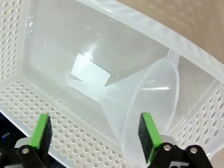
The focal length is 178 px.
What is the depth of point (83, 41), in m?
0.218
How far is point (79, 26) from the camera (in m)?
0.212
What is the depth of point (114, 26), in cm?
18.9
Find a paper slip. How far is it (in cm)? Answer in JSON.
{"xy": [89, 73], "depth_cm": 23.3}
